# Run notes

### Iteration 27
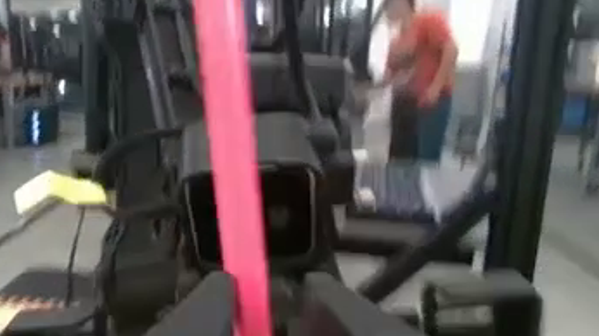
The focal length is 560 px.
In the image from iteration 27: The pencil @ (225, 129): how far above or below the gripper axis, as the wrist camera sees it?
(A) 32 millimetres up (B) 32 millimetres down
A

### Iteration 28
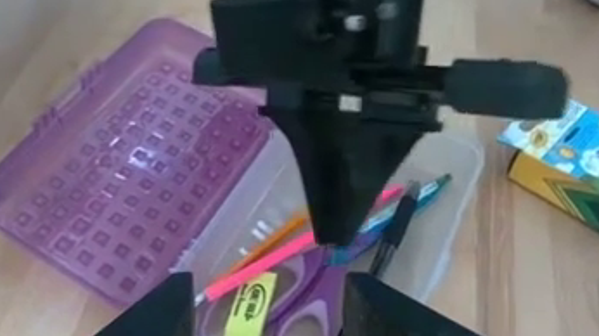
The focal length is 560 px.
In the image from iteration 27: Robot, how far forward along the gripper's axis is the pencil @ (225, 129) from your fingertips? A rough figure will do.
6 millimetres
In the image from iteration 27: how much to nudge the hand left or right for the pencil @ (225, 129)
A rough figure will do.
9 millimetres to the left
